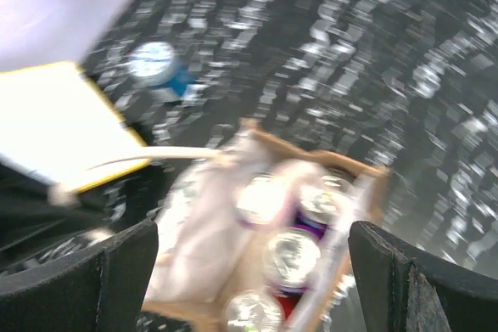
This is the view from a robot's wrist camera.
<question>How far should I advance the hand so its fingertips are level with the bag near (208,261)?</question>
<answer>Roughly 9.0 centimeters</answer>
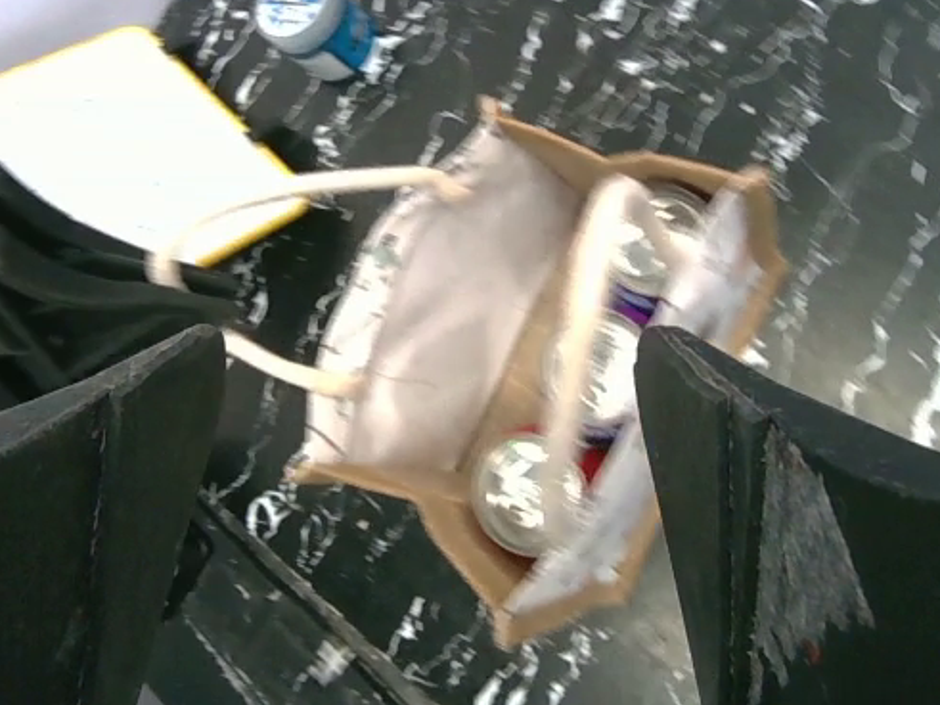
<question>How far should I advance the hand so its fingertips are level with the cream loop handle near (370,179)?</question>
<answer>Roughly 16.5 centimeters</answer>
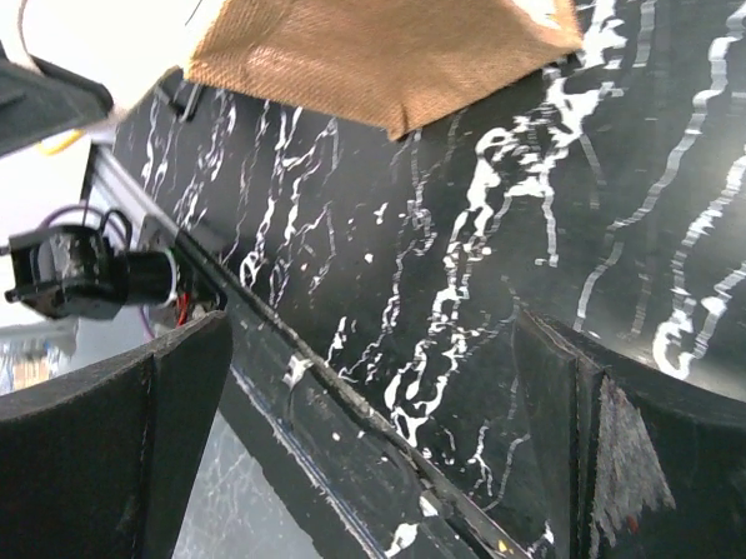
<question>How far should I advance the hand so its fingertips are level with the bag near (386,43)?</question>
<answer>Roughly 16.8 centimeters</answer>
